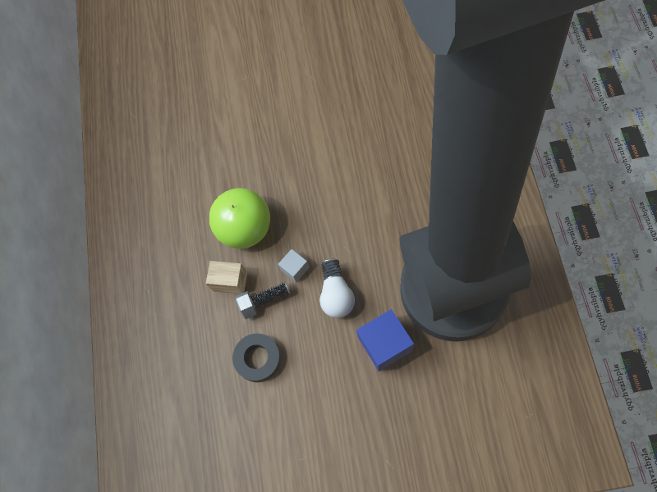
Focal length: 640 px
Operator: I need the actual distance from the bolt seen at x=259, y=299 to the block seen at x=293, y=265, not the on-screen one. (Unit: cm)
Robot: 6.6
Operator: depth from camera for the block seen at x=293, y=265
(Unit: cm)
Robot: 86.8
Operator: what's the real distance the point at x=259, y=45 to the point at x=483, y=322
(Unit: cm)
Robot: 56.3
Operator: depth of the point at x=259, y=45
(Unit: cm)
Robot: 102.9
